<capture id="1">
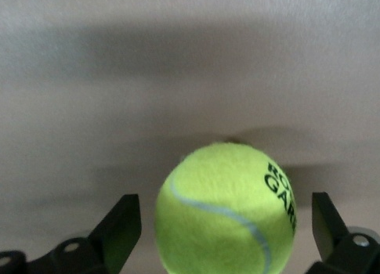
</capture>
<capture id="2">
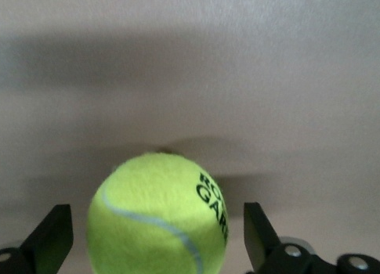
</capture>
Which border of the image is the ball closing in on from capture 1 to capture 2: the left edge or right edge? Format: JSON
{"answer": "left edge"}

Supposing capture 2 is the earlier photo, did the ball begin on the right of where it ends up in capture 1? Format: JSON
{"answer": "no"}

